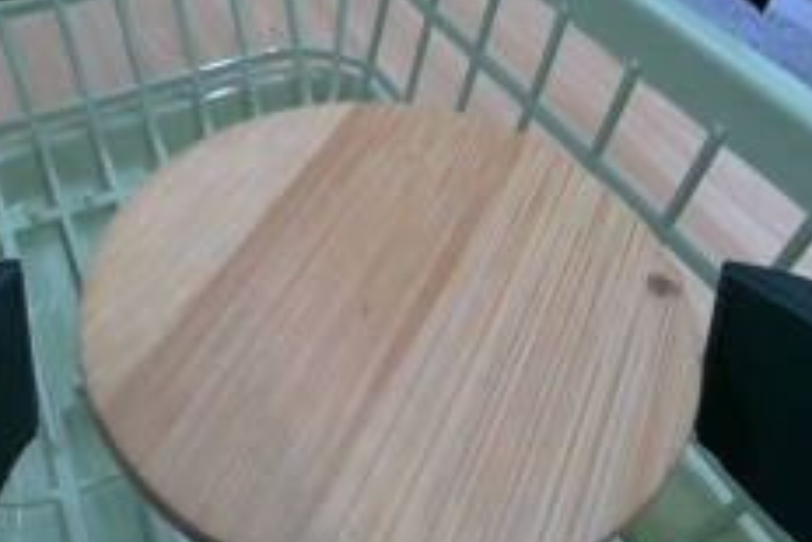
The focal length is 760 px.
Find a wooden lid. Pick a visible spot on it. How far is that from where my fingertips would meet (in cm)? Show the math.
Where the fingertips would meet: at (356, 295), depth ≈ 11.2 cm
Wooden lid: at (393, 344), depth ≈ 8.1 cm
Forward = object depth − fingertip depth = 8.1 − 11.2 = -3.1 cm
Right of the fingertips ≈ 0.1 cm
Down from the fingertips ≈ 0.3 cm
Distance = √(forward² + right² + down²) = √((-3.1)² + 0.1² + 0.3²) = 3.1 cm
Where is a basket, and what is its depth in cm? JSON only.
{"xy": [103, 40], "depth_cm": 45.7}
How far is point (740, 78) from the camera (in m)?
0.178
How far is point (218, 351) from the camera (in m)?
0.080
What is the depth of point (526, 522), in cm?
6.8
